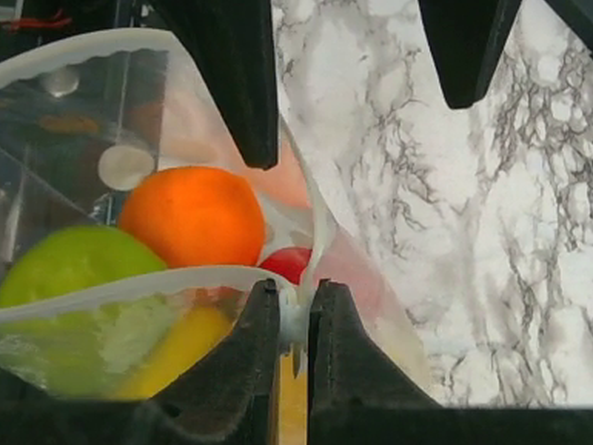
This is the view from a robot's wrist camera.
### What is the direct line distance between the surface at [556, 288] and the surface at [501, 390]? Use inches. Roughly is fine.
4

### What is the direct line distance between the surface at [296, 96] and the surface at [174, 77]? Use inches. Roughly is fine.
11

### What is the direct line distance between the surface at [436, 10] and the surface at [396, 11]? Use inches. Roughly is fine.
17

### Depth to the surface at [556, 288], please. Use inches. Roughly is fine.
20

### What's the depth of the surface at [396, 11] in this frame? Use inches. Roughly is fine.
22

